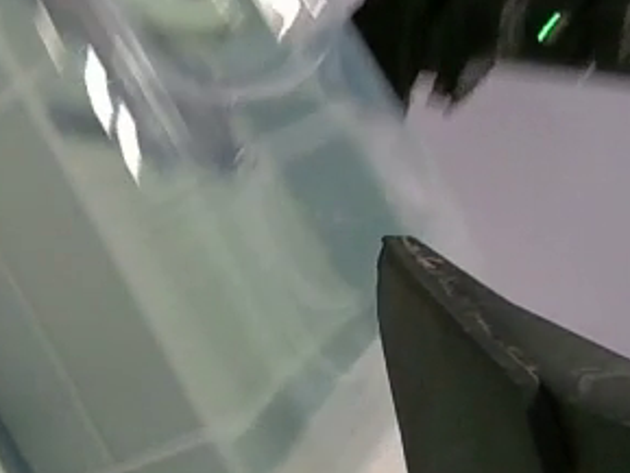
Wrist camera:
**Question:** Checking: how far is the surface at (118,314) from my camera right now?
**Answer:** 0.242 m

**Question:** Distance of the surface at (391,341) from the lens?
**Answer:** 0.143 m

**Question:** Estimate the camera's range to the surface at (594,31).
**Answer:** 0.413 m

